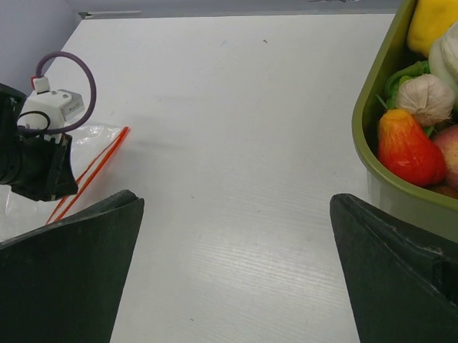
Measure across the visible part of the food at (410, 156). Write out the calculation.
True span ≈ 7.2 cm
Edge pixels: (380, 119), (431, 183)
Span in the image = sqrt((431 - 380)^2 + (183 - 119)^2) = 82 px
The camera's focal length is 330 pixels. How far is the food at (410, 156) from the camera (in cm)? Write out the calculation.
Depth = focal length * true span / span in the image = 330 * 7.2 / 82 = 29.0 cm
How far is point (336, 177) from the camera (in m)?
0.459
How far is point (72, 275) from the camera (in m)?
0.089
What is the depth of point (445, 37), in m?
0.310
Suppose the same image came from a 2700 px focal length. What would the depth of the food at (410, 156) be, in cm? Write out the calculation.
Depth = focal length * true span / span in the image = 2700 * 7.2 / 82 = 237.1 cm
